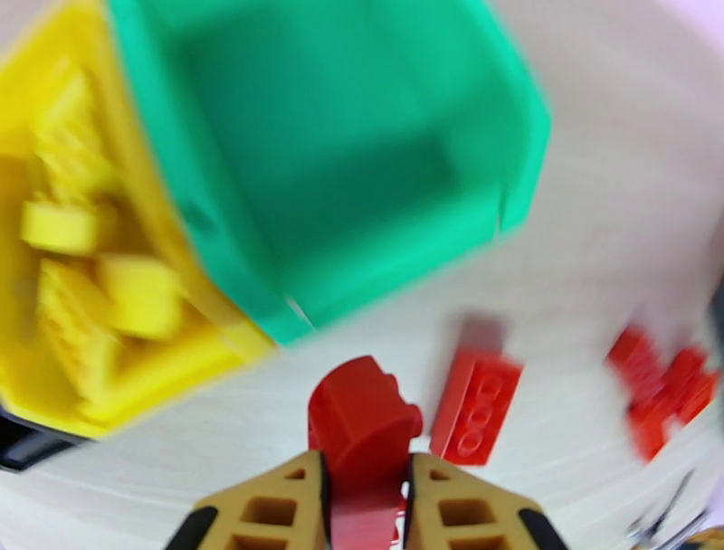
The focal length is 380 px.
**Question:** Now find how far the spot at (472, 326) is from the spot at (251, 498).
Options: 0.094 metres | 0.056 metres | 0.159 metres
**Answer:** 0.159 metres

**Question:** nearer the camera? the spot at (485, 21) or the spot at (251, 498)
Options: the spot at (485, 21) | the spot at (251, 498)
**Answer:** the spot at (251, 498)

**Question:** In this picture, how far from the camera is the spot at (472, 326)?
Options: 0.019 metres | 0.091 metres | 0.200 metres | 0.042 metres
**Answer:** 0.200 metres

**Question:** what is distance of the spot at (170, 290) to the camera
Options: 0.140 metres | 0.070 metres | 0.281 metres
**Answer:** 0.140 metres

